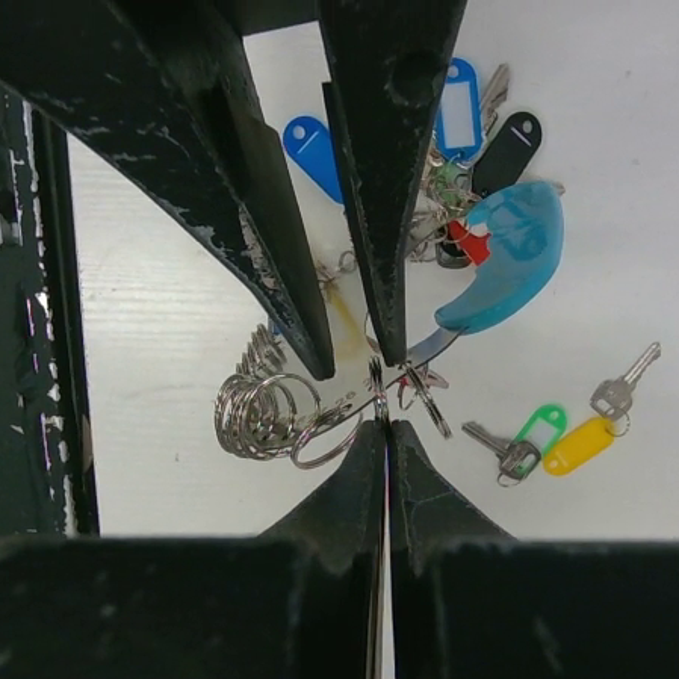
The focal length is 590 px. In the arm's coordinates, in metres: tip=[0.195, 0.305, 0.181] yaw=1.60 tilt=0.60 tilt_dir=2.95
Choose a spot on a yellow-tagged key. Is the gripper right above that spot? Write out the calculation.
Yellow-tagged key: at (593, 437)
Where the gripper would land: (342, 301)
Gap right in the picture ≈ 0.147 m
Gap up in the picture ≈ -0.086 m
Picture right, in the arm's axes = (cos(yaw), sin(yaw)) = (cos(1.60), sin(1.60)) = (-0.029, 1.000)
Picture up, in the arm's axes = (-sin(yaw), cos(yaw)) = (-1.000, -0.029)
Move = gap right · picture right + gap up · picture up = 0.147 · (-0.029, 1.000) + (-0.086) · (-1.000, -0.029) = (0.082, 0.149) m
Target = tip + move = (0.195, 0.305) + (0.082, 0.149) = (0.277, 0.454) m
Distance to move = √(0.082² + 0.149²) = 0.170 m
Lined up (within 0.02 m)? 0.170 ≥ 0.02, so no
